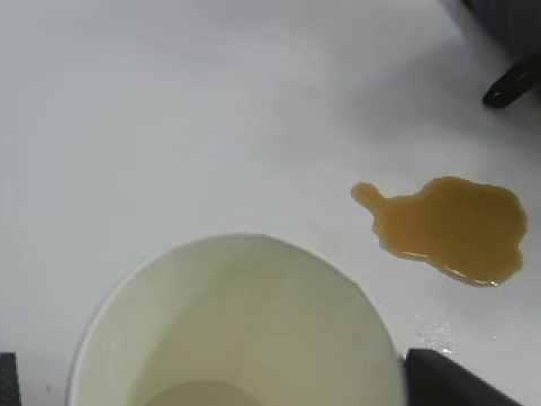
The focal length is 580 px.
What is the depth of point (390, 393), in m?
0.122
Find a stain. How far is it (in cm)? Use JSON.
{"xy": [461, 225], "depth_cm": 25.8}
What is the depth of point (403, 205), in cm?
26.1
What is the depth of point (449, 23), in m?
0.334
